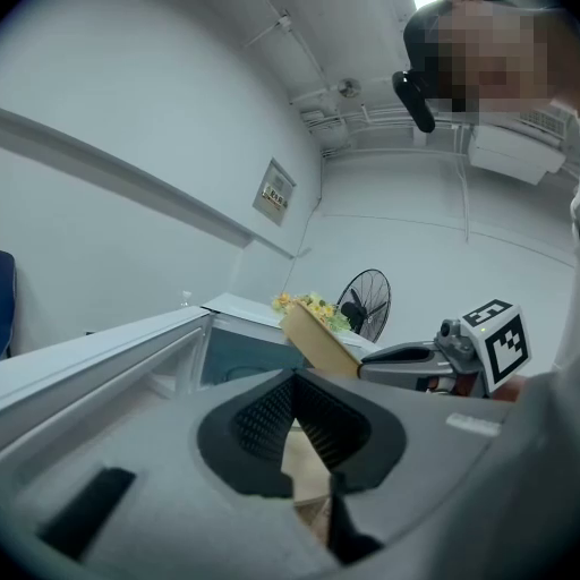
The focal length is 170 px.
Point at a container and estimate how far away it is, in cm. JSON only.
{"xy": [318, 339], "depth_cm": 21.0}
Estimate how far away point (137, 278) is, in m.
0.924
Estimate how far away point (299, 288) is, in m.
1.970
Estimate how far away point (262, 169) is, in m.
1.330
